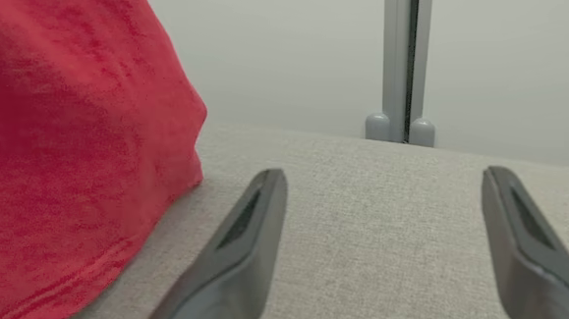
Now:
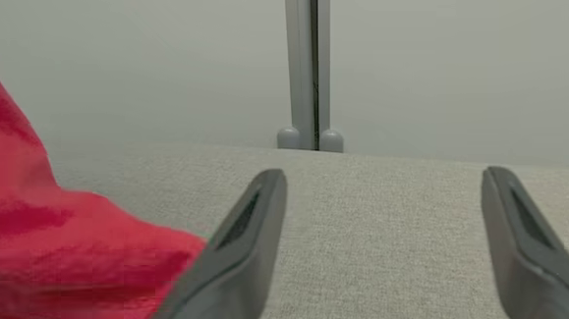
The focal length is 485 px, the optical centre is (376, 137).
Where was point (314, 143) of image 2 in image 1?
[404, 132]
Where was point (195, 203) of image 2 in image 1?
[294, 203]
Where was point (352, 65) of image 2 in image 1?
[453, 50]
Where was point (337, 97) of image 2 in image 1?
[433, 84]
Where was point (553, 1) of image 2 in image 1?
out of view
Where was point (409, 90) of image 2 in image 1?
[514, 80]
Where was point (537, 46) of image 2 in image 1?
out of view
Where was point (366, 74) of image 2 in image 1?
[467, 60]
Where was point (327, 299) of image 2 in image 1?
out of view
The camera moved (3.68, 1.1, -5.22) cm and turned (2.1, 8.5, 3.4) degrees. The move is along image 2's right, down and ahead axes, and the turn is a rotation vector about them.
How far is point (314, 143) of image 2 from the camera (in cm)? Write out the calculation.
Match in image 1: (404, 132)
Lens distortion: small
With the camera's turn undone = (404, 132) rotated by (-2.1, -8.5, -3.4) degrees = (332, 150)
Parallax in x = 332 - 314 = 18 px
Pixels from centre = 332 - 376 = -44 px
Depth = (focal length × move right - pixels from centre × move ahead) / parallax = (485 × 3.68 - (-44) × (-5.22)) / 18 = (1784.8 - 229.68) / 18 = 1555.12 / 18 = 86.4 cm
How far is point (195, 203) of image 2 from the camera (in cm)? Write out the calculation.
Match in image 1: (294, 203)
Lens distortion: small
With the camera's turn undone = (294, 203) rotated by (-2.1, -8.5, -3.4) degrees = (222, 231)
Parallax in y = 231 - 203 = 28 px
Pixels from centre = 231 - 137 = 94 px
Depth = (focal length × move down - pixels from centre × move ahead) / parallax = (485 × 1.1 - 94 × (-5.22)) / 28 = (533.5 - (-490.68)) / 28 = 1024.18 / 28 = 36.6 cm
